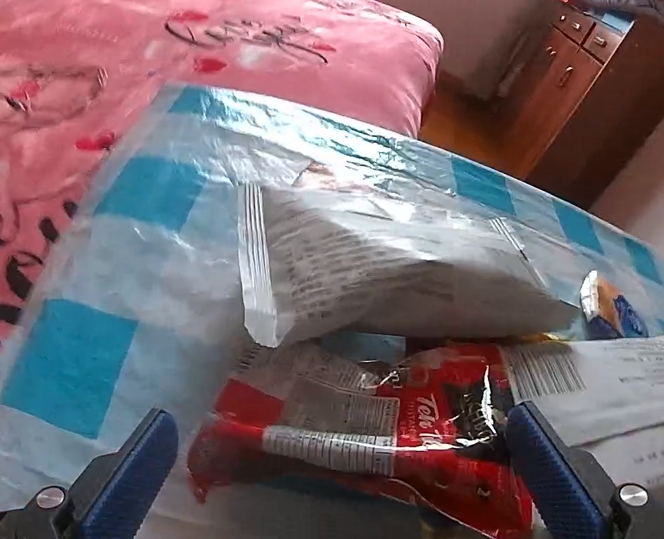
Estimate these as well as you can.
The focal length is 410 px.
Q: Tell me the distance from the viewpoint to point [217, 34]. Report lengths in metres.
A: 0.595 m
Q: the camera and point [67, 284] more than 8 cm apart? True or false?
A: True
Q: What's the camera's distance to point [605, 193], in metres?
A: 1.306 m
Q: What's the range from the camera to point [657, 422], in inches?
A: 4.4 in
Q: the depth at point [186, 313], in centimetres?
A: 17.1 cm
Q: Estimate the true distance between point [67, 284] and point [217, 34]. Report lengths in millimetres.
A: 599 mm
